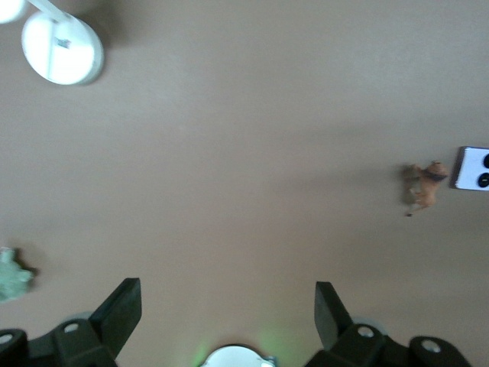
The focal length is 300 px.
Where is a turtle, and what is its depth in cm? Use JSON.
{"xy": [14, 274], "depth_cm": 61.9}
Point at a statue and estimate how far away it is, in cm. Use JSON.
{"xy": [422, 186], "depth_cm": 56.5}
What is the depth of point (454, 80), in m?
0.556
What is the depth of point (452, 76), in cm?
55.4
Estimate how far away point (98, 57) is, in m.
0.523
